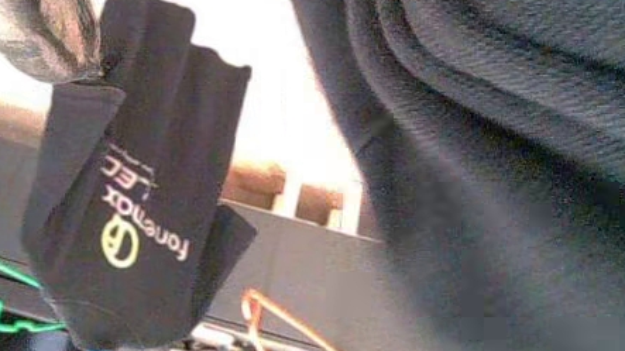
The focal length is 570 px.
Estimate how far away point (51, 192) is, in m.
0.76
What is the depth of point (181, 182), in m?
0.94
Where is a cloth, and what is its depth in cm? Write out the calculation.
Location: (133, 247)
Endpoints: (111, 350), (188, 11)
Size in pixels = sqrt((188 - 111)^2 + (350 - 11)^2) = 348 px
Actual size ≈ 56.5 cm
Distance from the camera = focal length * actual size / size in pixels = 570 * 56.5 / 348 = 92.5 cm
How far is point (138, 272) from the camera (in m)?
0.86
